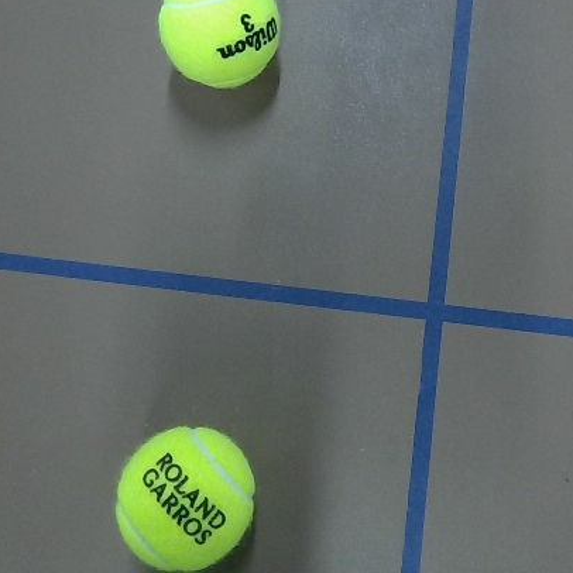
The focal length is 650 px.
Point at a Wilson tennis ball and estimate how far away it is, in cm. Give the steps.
Location: (219, 21)
Endpoints: (163, 5), (277, 43)
Size in pixels = sqrt((277 - 163)**2 + (43 - 5)**2) = 120 px
Actual size ~ 6.5 cm
Distance from the camera = focal length * actual size / size in pixels = 650 * 6.5 / 120 = 35.2 cm
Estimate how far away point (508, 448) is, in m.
0.370
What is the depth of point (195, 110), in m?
0.408
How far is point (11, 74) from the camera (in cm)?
41.6
